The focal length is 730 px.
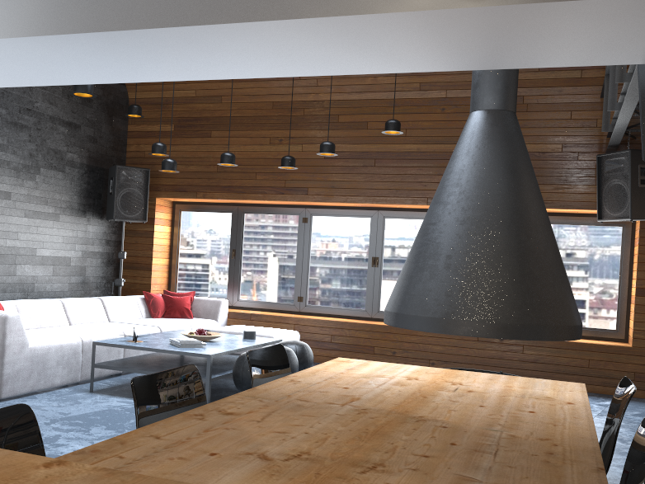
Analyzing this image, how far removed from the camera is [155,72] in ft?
13.8

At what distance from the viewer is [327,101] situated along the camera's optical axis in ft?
29.5

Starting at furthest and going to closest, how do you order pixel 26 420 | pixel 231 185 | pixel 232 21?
pixel 231 185 → pixel 232 21 → pixel 26 420

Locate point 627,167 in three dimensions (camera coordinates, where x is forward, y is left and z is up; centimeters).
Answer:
(734, -297, 72)

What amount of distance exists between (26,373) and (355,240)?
468 cm

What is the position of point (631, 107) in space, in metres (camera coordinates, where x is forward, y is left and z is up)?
(5.90, -2.41, 1.05)

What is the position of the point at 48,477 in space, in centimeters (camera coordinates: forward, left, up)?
(84, 33, -28)

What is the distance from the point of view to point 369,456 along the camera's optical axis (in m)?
1.84

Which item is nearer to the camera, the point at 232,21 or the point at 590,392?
the point at 232,21

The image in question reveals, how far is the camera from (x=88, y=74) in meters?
4.32

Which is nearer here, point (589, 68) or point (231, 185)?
point (589, 68)

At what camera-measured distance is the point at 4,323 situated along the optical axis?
5440 millimetres

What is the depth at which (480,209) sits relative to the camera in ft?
14.2

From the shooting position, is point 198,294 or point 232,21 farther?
point 198,294

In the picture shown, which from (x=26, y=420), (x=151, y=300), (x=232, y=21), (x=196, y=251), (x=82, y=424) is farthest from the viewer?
(x=196, y=251)

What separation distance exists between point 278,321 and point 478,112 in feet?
16.6

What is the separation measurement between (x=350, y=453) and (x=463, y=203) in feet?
9.03

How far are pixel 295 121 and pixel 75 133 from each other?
8.82 ft

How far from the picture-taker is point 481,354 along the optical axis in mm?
8303

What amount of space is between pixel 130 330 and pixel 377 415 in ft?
17.2

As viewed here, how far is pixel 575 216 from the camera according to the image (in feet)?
27.9

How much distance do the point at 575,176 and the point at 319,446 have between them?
22.6ft

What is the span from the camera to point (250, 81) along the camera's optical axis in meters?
9.22
